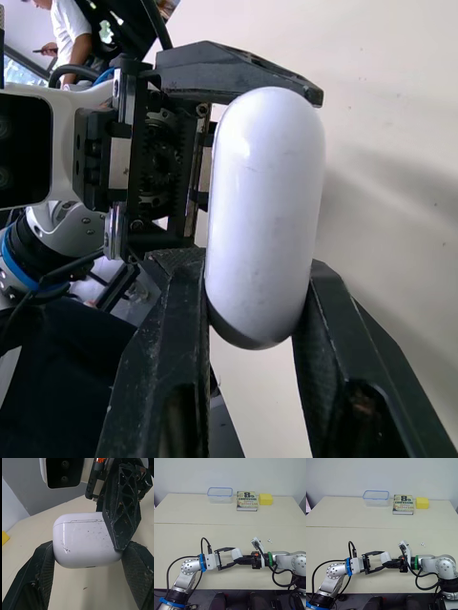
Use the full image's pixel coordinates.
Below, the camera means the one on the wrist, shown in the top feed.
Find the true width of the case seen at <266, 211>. 2.1 cm
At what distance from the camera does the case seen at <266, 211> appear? 6.5 cm
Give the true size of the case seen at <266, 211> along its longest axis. 5.0 cm
